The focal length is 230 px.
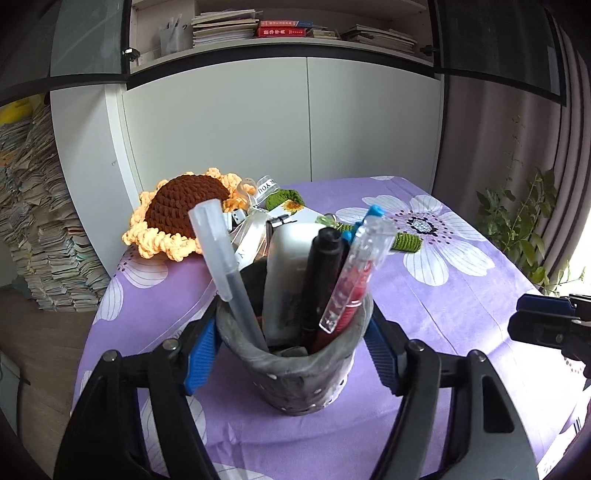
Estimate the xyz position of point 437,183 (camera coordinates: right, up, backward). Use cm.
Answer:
(59.5, 24.5, -80.3)

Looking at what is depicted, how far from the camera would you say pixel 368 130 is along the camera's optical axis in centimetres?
62.2

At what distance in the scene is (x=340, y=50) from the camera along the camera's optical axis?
0.47m

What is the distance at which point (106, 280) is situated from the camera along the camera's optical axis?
67.5cm

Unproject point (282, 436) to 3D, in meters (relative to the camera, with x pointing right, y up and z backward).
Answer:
(-0.010, -0.134, -0.113)

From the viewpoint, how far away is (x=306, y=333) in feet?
0.29

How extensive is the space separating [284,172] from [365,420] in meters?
0.63

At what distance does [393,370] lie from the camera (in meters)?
0.07

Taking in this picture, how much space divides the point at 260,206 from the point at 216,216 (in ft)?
0.81

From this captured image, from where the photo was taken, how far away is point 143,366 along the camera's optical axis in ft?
0.21

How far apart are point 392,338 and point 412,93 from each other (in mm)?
802

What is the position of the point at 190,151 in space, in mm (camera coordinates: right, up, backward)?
(-291, 244, -536)

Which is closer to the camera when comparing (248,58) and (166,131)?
(248,58)

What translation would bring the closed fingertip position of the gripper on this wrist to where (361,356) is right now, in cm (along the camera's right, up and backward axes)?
(5.4, -6.0, -3.3)

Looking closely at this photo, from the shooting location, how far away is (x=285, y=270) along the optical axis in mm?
82

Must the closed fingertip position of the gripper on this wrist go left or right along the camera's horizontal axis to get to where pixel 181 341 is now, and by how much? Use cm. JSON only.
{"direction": "left", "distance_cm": 4.6}

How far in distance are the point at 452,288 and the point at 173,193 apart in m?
0.36

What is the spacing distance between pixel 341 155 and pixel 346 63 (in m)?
0.29

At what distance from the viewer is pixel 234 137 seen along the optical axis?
1.803 ft

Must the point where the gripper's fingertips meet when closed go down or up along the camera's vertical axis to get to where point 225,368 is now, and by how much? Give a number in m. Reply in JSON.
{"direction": "down", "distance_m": 0.069}

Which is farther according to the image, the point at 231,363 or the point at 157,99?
the point at 157,99

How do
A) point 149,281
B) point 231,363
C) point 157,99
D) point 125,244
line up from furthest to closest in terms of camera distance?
point 125,244 → point 157,99 → point 149,281 → point 231,363

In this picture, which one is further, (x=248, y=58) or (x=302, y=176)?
(x=302, y=176)

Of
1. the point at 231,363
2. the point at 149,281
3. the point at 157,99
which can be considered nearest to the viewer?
the point at 231,363

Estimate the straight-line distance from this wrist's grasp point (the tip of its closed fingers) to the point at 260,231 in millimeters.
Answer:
116

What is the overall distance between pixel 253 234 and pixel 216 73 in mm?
497

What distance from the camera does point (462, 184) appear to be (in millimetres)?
681
